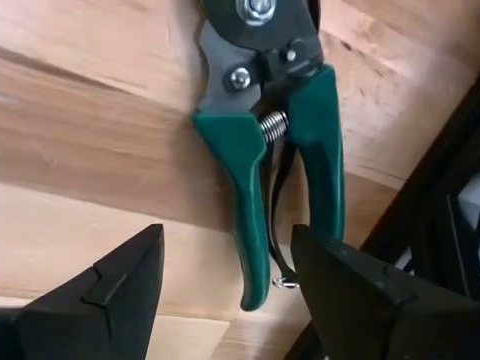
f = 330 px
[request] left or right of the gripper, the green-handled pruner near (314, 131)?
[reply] From what I can see, right.
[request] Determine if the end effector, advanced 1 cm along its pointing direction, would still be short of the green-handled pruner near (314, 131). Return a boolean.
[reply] True
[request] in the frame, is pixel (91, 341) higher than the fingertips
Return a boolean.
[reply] False.
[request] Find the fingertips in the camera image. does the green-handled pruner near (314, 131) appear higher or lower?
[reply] In the camera image, the green-handled pruner near (314, 131) appears higher than the fingertips.
